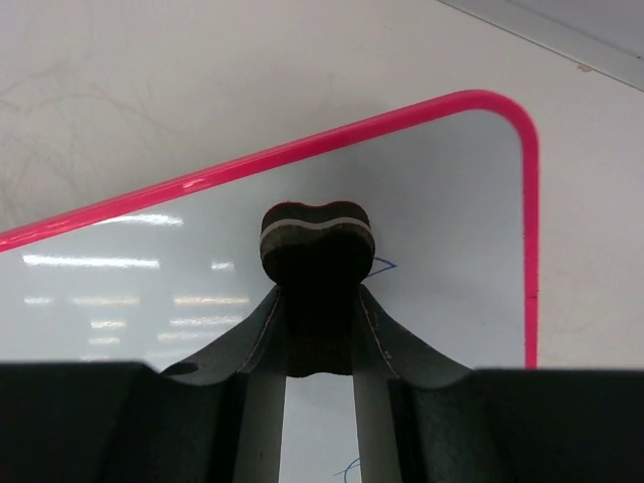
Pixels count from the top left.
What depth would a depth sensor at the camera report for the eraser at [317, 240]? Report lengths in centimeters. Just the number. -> 12.9
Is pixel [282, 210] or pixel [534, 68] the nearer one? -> pixel [282, 210]
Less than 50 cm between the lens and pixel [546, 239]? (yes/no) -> yes
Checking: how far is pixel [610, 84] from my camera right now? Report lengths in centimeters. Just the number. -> 29.0
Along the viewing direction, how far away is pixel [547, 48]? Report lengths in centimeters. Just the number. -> 30.0
